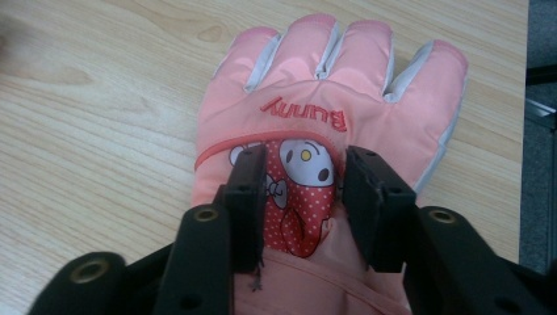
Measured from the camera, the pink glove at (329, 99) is 4.2 inches away.
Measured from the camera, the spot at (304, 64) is 4.6 inches away.
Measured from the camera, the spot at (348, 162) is 3.7 inches away.
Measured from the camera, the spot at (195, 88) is 5.9 inches away.
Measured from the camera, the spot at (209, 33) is 6.6 inches away.
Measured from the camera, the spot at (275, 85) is 4.4 inches away.
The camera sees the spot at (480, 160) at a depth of 6.0 inches.
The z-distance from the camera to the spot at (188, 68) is 6.1 inches.
